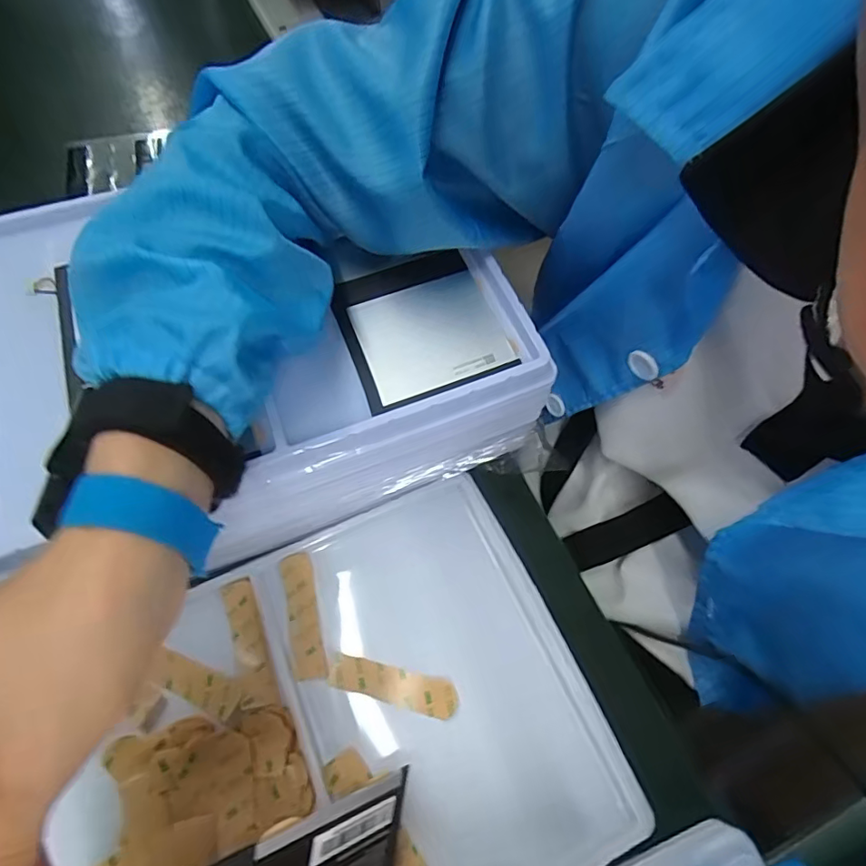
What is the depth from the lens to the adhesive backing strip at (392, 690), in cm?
32.1
